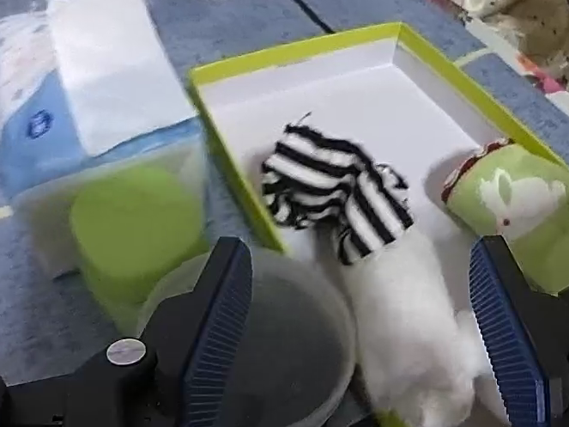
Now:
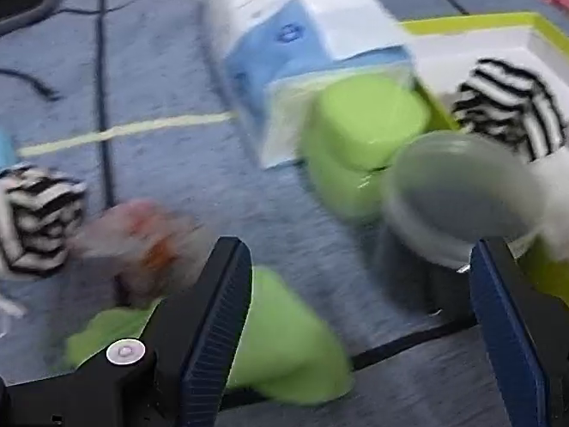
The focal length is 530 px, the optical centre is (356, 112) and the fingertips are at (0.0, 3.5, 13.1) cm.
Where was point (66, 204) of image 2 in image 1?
out of view
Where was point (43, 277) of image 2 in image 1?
out of view
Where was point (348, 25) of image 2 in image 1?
[114, 102]
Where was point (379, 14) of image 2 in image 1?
[168, 72]
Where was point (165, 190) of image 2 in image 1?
out of view
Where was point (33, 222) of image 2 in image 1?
out of view
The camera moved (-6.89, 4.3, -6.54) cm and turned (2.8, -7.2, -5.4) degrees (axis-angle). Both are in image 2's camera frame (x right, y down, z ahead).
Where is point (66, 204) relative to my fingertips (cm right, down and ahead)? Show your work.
Same point in image 1: out of view, so can't triangulate
Depth by eye ≈ 21.3 cm
Right of the camera ≈ -13.2 cm
Down from the camera ≈ 4.2 cm
From the fingertips = (right, down, depth) - fingertips = (-13.2, 4.2, 21.3) - (0.0, 3.5, 13.1) = (-13.2, 0.7, 8.2) cm
Between the fingers? no
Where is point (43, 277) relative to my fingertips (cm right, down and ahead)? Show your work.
Same point in image 1: out of view, so can't triangulate
Depth by eye ≈ 19.9 cm
Right of the camera ≈ -14.0 cm
Down from the camera ≈ 7.4 cm
From the fingertips = (right, down, depth) - fingertips = (-14.0, 7.4, 19.9) - (0.0, 3.5, 13.1) = (-14.0, 3.9, 6.8) cm
Between the fingers? no
